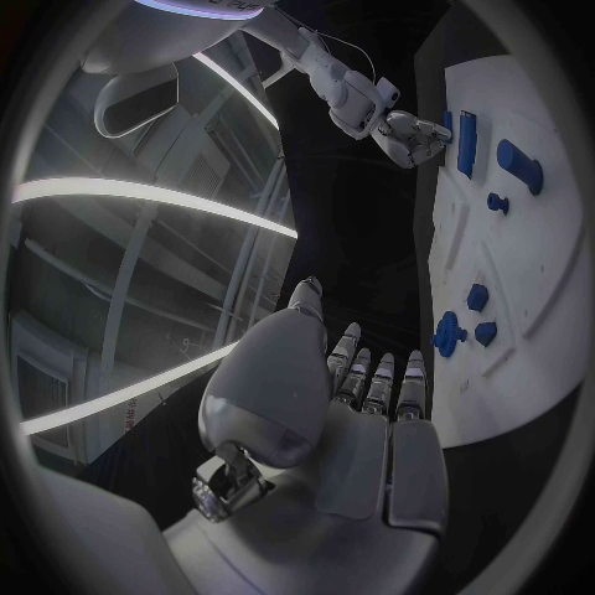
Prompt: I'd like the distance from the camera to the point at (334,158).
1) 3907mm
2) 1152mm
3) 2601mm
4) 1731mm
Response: 2)

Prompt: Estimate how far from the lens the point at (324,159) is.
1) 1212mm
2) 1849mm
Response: 1)

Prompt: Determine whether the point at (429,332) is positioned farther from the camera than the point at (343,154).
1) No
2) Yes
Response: 1)

